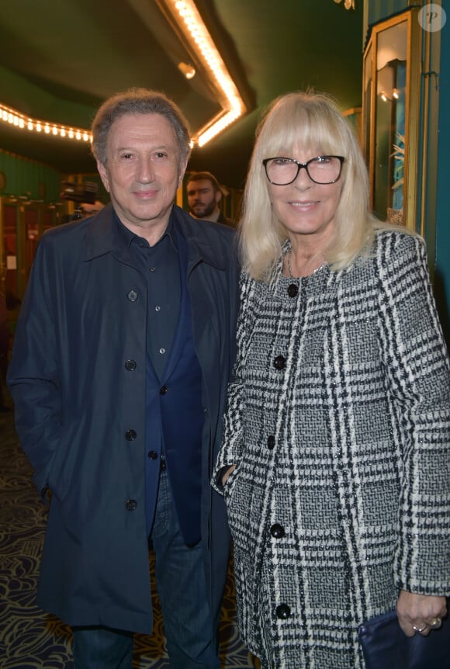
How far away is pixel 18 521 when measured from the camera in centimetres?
379

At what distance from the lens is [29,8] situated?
221 inches

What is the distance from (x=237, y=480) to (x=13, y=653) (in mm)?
1617

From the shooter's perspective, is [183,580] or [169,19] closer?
[183,580]

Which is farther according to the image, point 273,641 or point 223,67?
point 223,67

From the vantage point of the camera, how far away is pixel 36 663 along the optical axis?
243 centimetres

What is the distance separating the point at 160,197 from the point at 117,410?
0.64m

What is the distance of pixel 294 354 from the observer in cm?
145

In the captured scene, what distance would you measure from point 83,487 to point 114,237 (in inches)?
28.8

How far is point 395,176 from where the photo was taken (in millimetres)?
2820

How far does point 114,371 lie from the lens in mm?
1667

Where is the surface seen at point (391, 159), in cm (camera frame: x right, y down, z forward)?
(81, -85, 289)

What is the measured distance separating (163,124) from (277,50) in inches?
212

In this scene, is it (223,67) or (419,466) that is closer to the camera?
(419,466)

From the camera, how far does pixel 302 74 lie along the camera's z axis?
24.1 feet

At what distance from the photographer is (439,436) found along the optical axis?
4.19 feet

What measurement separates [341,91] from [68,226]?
22.7 ft

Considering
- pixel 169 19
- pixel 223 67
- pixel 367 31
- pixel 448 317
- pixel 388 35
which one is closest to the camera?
pixel 448 317

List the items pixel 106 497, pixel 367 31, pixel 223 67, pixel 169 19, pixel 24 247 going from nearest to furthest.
pixel 106 497
pixel 367 31
pixel 169 19
pixel 223 67
pixel 24 247

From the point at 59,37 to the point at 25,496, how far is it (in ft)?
15.8

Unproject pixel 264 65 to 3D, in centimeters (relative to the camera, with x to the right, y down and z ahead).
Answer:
(47, -316, 698)

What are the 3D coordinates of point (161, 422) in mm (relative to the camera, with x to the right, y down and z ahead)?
(-183, 254, 1714)

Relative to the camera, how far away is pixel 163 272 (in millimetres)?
1809
